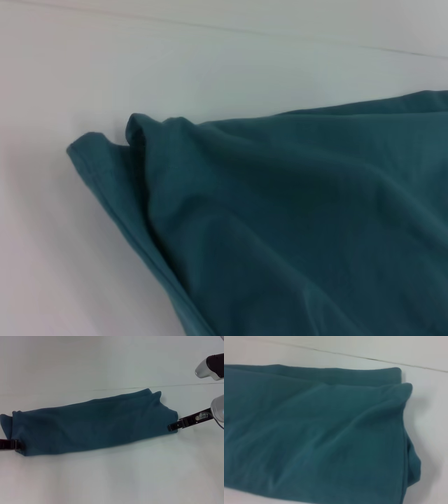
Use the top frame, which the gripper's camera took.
Q1. distance from camera to the spot at pixel 203,223?
A1. 21.2 centimetres

Q2. How much more distant than the spot at pixel 413,311 is the spot at pixel 414,66?
A2. 17.3 centimetres

Q3. What is the distance between the camera and the hem located at 113,190?
A3. 20.6 centimetres

